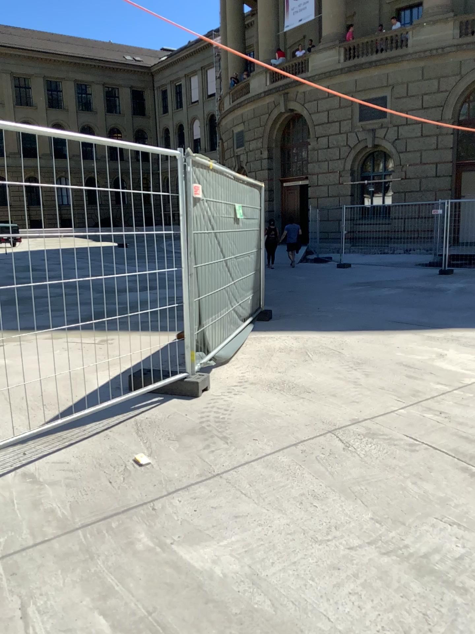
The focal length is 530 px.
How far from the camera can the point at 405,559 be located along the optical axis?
7.37ft

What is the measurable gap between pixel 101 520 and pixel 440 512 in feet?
5.47

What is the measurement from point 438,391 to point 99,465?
9.23 ft

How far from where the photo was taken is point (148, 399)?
4246 mm

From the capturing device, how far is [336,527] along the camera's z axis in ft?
8.16

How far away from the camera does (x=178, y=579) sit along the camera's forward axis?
84.9 inches

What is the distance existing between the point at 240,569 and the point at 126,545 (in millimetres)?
548

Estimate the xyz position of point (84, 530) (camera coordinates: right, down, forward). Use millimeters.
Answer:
(-736, 1023, 2506)

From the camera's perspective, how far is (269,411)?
4.00 metres

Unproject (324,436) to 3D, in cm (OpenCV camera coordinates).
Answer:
(57, 81, 352)

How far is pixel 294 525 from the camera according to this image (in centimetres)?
252

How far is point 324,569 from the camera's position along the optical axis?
2197 mm

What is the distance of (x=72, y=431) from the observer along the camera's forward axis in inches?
145

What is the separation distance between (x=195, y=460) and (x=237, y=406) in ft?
3.15

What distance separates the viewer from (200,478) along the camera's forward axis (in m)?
2.99

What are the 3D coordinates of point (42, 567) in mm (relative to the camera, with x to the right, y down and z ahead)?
(-841, 1078, 2250)

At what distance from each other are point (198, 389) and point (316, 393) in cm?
100
